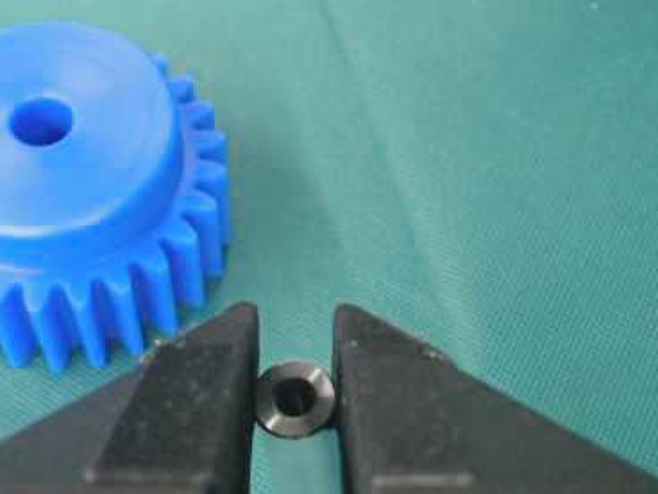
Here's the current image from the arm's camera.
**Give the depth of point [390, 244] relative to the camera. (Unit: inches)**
11.4 in

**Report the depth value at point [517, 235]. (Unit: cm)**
29.3 cm

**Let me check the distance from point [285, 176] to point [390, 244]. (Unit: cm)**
3.4 cm

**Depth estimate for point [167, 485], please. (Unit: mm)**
95 mm

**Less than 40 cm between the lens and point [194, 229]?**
yes

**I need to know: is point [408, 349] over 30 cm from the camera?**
no

